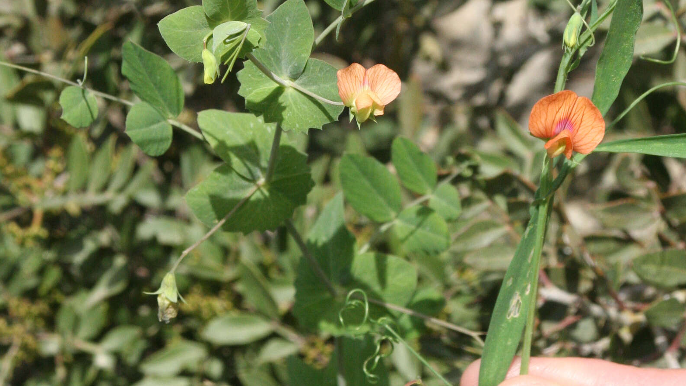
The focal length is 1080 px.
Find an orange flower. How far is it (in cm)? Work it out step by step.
Pixel: (567, 123)
Opposite edges: (530, 113), (603, 134)
Apparent span = sqrt((603 - 530)^2 + (134 - 113)^2) = 76 px
Physical span ≈ 1.3 cm
Distance from the camera = focal length * physical span / apparent span = 1080 * 1.3 / 76 = 18.5 cm
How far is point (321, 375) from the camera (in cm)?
24.3
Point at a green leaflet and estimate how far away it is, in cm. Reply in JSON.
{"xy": [627, 27], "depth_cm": 18.1}
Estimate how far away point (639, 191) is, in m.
0.281
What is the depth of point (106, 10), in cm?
30.9
